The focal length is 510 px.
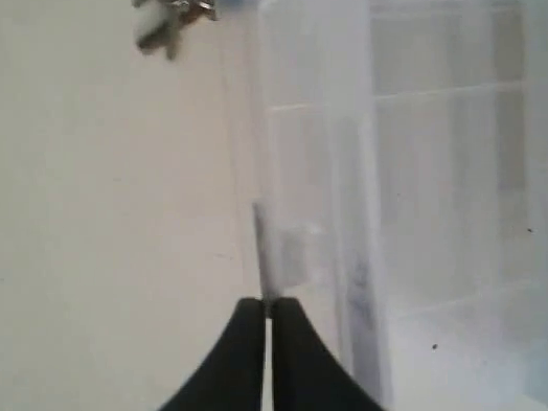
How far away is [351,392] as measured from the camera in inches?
3.15

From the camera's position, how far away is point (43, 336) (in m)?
0.254

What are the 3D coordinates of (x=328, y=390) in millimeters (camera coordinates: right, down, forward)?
(8, 28, 80)

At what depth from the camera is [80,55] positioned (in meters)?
0.239

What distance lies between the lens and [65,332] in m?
0.258

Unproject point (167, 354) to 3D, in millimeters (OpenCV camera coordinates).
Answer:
(-56, 79, 276)

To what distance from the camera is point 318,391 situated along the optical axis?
7.9cm

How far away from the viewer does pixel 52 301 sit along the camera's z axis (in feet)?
0.831

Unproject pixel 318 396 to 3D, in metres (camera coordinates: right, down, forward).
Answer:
(0.007, 0.029, 0.078)

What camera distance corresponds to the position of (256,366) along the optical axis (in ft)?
0.287

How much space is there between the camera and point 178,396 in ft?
0.255

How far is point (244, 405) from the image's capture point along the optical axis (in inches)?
2.96
